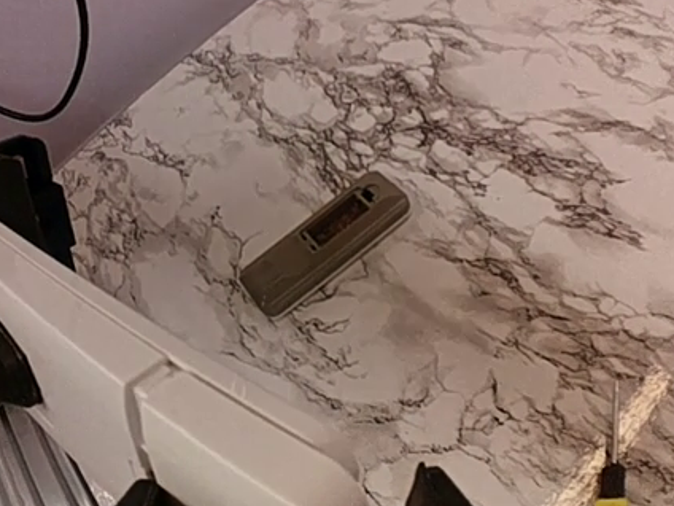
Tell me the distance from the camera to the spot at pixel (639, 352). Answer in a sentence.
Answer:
The image puts the spot at pixel (639, 352) at a depth of 29.5 centimeters.
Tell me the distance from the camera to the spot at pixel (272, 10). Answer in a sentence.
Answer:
The image puts the spot at pixel (272, 10) at a depth of 63.1 centimeters.
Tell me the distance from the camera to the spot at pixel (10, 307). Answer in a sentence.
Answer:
The image puts the spot at pixel (10, 307) at a depth of 10.4 centimeters.
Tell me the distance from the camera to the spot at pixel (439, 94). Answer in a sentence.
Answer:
The image puts the spot at pixel (439, 94) at a depth of 45.9 centimeters.
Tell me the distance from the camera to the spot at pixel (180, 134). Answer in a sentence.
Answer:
The image puts the spot at pixel (180, 134) at a depth of 54.2 centimeters.
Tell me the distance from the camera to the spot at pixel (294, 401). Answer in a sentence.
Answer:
The image puts the spot at pixel (294, 401) at a depth of 34.8 centimeters.
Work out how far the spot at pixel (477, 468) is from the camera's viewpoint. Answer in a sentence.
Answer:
The spot at pixel (477, 468) appears at a camera distance of 29.1 centimeters.
